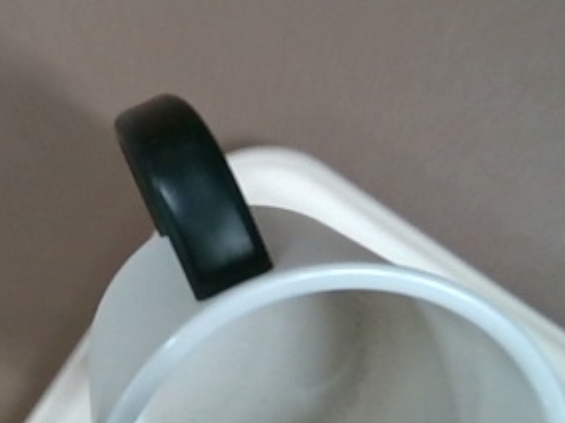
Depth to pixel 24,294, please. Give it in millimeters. around 275 mm
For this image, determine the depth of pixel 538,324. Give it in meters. around 0.296 m
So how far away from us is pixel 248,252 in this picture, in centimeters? around 14.0 cm
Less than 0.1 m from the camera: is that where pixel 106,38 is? no
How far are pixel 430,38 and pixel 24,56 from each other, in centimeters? around 14.1 cm
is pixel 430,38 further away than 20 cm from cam yes
